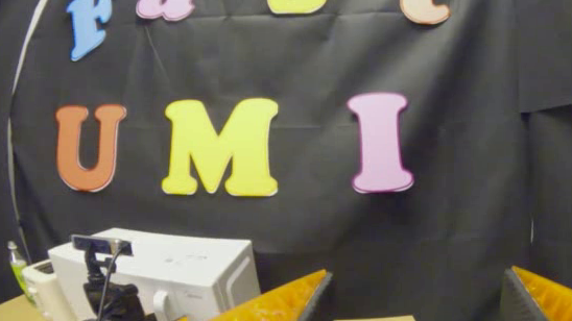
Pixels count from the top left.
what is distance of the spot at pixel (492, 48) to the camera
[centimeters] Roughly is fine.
82 cm.

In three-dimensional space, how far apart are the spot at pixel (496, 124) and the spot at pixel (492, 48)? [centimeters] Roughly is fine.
28 cm.

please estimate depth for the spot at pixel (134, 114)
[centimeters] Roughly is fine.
97 cm.

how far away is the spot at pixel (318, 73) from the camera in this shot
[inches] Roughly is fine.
36 in.

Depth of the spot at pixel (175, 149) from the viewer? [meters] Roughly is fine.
0.95 m.

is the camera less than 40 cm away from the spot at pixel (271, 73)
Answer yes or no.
No.

